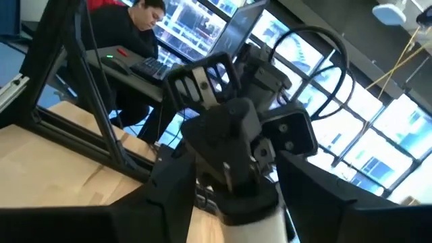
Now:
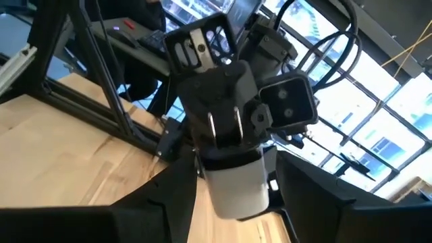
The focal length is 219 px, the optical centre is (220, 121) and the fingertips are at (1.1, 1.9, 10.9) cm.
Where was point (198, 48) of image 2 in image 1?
[201, 85]
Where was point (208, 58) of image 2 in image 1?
[211, 96]
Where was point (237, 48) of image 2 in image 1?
[238, 85]
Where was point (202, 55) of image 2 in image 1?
[205, 92]
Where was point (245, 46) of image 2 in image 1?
[241, 77]
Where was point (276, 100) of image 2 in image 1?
[276, 133]
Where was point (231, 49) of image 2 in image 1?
[232, 85]
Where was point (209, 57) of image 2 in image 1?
[212, 95]
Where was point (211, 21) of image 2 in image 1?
[213, 60]
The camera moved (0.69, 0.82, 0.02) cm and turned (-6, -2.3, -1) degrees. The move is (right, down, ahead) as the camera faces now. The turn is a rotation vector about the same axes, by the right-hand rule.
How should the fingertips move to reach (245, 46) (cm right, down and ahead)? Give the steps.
In image 1: (241, 77)
Lens distortion: small
With the camera's turn undone = (241, 77) rotated by (6, 2.3, 1) degrees = (252, 53)
Parallax in x = 252 - 245 = 7 px, too small to triangulate
Depth by eye ~ 25.7 cm
Right of the camera = (x - centre x) * depth / focal length = (245 - 220) * 25.7 / 219 = 2.9 cm
Down from the camera = (y - centre y) * depth / focal length = (46 - 121) * 25.7 / 219 = -8.8 cm
From the fingertips = (right, down, depth) - fingertips = (2.9, -8.8, 25.7) - (1.1, 1.9, 10.9) = (1.8, -10.7, 14.8) cm
If I closed now, would that point be between the fingertips? no
